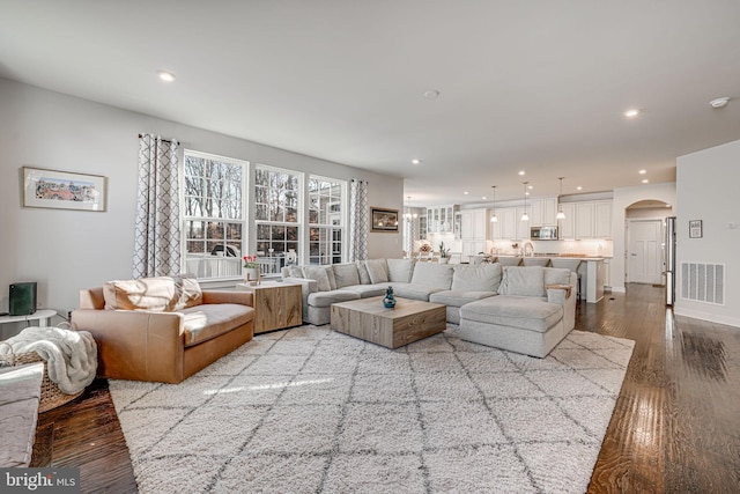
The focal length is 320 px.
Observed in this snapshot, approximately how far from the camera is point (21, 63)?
284cm

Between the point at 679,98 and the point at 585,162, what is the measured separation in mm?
2676

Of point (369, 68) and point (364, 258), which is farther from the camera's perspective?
point (364, 258)

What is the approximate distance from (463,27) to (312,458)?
2.87 metres

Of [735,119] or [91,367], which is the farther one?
[735,119]

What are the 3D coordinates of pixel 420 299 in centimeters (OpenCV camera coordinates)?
(78, 81, 500)

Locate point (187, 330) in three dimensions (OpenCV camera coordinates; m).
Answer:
(-1.53, 0.70, 2.71)

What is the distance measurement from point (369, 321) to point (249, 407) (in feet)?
5.41

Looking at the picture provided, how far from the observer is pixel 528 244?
10.5 metres

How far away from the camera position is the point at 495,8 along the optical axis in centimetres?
207

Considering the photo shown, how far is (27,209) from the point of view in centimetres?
328

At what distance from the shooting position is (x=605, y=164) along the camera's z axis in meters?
6.02

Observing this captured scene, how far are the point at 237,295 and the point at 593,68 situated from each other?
166 inches

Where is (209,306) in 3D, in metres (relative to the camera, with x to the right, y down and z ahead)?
(-1.75, 0.64, 3.52)

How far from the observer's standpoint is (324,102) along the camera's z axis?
3547 mm

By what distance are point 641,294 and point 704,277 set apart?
2761mm

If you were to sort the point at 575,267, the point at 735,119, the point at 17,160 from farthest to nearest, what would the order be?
the point at 575,267 → the point at 735,119 → the point at 17,160

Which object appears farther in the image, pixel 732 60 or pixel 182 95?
pixel 182 95

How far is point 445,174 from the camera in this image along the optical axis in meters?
7.12

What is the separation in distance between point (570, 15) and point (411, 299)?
3853 mm

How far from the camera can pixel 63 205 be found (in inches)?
136

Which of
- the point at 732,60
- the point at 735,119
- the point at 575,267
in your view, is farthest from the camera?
the point at 575,267

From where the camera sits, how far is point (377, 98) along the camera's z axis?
3.43 m
